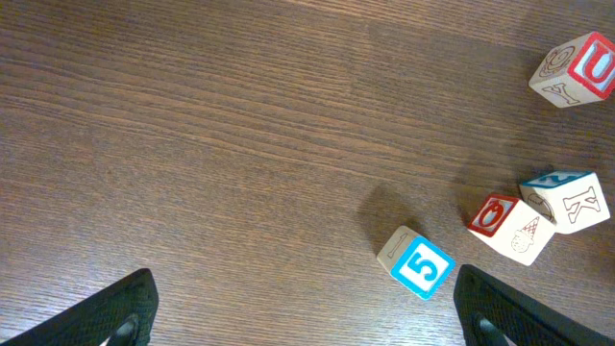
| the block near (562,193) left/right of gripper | Right |
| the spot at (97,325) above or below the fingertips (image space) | Below |
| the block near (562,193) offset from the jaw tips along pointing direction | 9.3 cm |
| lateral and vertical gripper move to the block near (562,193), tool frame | 15.5 cm right, 2.1 cm down |
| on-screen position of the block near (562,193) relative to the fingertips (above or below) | Above |
